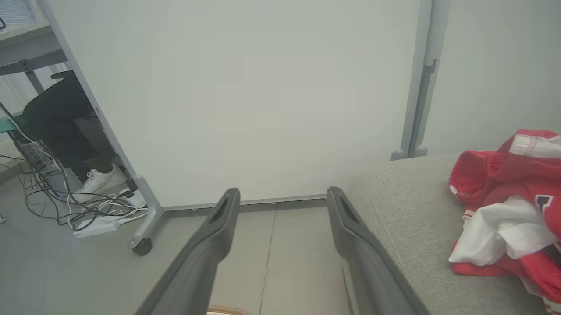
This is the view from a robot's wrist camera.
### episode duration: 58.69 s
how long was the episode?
58.69 s

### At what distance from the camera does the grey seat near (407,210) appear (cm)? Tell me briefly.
Roughly 32.7 centimetres.

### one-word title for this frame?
Office

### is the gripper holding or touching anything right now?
No, the gripper's jaws are open with nothing between them.

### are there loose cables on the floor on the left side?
Yes, there's a tangle of cables on the floor at the left.

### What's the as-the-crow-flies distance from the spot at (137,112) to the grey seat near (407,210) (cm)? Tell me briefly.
Straight line: 79.2 centimetres.

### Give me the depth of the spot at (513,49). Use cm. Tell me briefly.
Looks like 54.3 centimetres.

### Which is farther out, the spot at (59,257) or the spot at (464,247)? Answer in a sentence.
My answer is the spot at (59,257).

